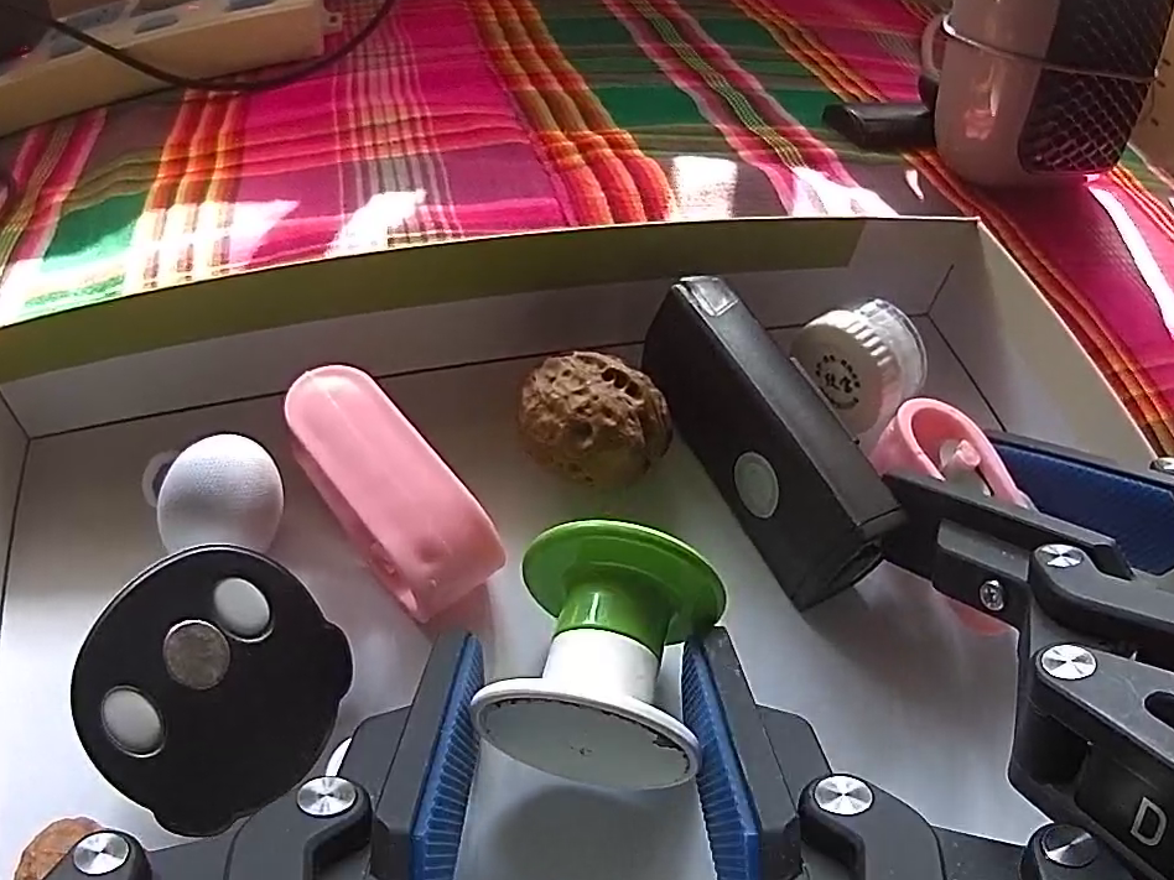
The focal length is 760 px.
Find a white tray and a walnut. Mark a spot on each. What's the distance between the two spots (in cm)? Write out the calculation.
White tray: at (455, 327), depth ≈ 15.8 cm
Walnut: at (592, 417), depth ≈ 13.4 cm
Gap across the image ≈ 3.5 cm
Depth gap = 15.8 − 13.4 = 2.4 cm
Straight-line distance = √(gap across the image² + depth gap²) = √(3.5² + 2.4²) = 4.2 cm
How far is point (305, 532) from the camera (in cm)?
14.1
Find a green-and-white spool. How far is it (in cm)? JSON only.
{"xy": [606, 649], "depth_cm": 10.5}
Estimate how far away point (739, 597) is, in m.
0.142
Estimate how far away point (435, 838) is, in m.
0.078
